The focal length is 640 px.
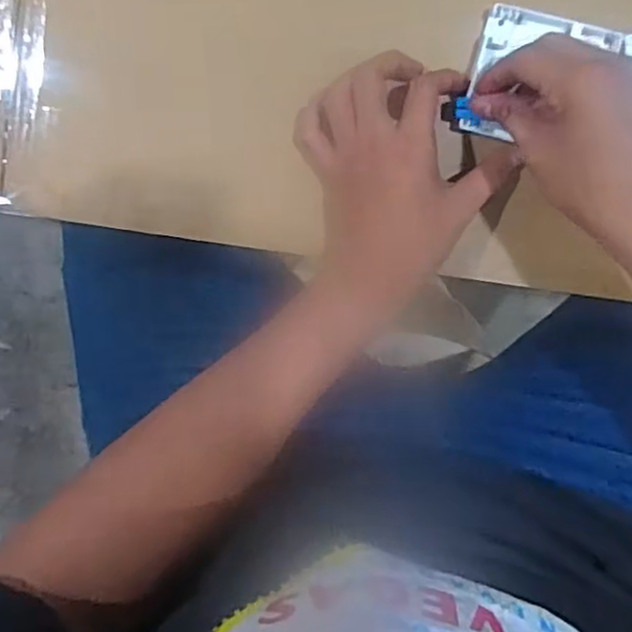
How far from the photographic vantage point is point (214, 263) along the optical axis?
47.8cm

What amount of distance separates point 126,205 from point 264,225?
10.8 centimetres

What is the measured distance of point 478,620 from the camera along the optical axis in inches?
11.90

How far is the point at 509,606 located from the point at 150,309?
29.5 centimetres

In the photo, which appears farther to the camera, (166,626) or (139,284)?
(139,284)

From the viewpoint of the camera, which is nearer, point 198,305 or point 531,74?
point 531,74

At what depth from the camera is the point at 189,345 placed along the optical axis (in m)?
0.472

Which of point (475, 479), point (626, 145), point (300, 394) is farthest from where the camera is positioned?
point (475, 479)

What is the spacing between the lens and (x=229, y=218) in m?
0.475

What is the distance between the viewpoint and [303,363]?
37.8 cm

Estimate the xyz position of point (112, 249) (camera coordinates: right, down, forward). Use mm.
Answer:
(-157, -52, 479)

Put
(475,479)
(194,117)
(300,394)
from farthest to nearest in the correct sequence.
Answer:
(194,117) → (475,479) → (300,394)

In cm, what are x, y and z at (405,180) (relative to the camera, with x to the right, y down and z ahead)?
(5.4, -8.3, 38.3)

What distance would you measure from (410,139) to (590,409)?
22.9 centimetres

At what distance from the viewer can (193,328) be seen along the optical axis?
1.555 feet

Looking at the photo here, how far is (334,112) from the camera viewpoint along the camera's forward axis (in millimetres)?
410

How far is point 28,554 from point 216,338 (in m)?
0.187

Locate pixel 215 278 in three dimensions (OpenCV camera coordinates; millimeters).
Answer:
(-76, -30, 477)

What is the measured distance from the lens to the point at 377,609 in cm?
29.4

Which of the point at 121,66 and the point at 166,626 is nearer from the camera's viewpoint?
the point at 166,626

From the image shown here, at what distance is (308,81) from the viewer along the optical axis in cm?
45.8

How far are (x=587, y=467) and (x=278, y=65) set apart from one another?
0.344 metres

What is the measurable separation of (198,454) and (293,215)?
190mm
